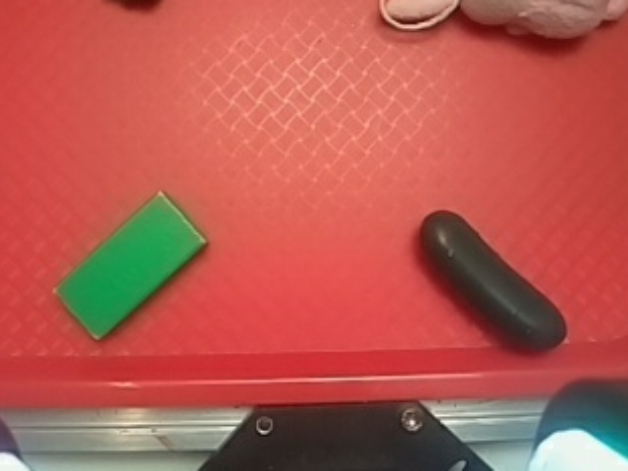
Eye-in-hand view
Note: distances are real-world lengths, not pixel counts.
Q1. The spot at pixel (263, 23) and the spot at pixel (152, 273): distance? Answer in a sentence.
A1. The spot at pixel (152, 273) lies at a distance from the spot at pixel (263, 23) of about 12.4 cm.

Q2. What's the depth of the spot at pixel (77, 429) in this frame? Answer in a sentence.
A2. The estimated depth of the spot at pixel (77, 429) from the camera is 29.3 cm.

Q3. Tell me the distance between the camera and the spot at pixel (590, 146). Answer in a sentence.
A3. The camera is separated from the spot at pixel (590, 146) by 30.7 cm.

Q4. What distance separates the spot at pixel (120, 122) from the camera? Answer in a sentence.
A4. From the viewpoint of this photo, the spot at pixel (120, 122) is 29.5 cm away.

